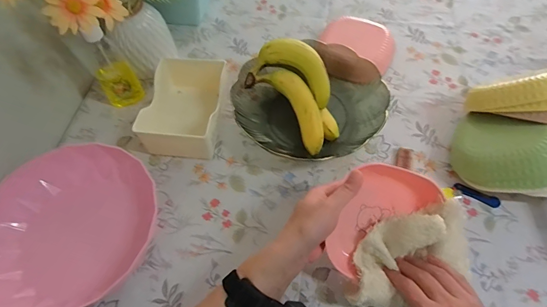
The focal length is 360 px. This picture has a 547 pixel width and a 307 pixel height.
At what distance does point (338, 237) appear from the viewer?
451 millimetres

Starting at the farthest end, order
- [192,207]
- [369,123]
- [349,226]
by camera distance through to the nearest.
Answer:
[369,123], [192,207], [349,226]

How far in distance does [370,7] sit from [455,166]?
415 mm

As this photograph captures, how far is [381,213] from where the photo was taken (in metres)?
0.457

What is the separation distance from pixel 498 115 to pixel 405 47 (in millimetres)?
251

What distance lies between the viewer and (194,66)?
0.629 meters

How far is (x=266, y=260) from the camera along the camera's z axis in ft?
1.296

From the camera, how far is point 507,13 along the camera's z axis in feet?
2.417

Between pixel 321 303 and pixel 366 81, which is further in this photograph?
pixel 366 81

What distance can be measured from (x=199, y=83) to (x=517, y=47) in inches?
23.38

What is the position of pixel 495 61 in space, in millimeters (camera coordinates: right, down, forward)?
(405, -168, 667)

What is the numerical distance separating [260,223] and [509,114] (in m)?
0.373

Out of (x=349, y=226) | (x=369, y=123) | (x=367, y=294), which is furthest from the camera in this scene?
(x=369, y=123)

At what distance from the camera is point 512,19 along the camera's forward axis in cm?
72.8

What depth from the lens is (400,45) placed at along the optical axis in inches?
27.60

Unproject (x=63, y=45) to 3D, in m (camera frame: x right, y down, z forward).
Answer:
(-0.346, -0.177, 0.583)

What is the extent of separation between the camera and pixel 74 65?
61.4 cm

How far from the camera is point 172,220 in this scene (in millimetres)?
518

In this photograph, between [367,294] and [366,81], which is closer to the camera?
[367,294]

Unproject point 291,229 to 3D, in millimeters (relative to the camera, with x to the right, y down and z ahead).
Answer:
(20, 86, 403)

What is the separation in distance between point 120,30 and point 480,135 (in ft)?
1.899

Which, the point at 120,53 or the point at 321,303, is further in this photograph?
the point at 120,53

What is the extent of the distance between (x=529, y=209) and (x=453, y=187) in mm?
104
